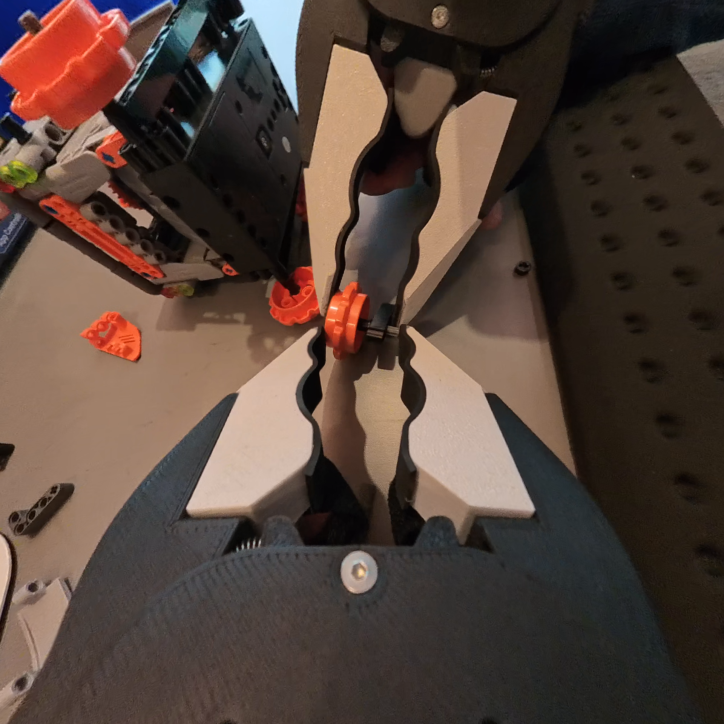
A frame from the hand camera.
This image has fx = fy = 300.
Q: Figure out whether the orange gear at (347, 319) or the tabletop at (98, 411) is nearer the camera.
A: the orange gear
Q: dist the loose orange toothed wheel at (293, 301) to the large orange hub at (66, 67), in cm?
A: 11.5 cm
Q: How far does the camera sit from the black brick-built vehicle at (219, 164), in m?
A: 0.122 m
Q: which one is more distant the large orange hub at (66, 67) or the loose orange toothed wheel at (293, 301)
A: the loose orange toothed wheel
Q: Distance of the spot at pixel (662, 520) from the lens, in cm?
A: 10.5 cm
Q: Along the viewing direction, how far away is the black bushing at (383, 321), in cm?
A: 14.6 cm
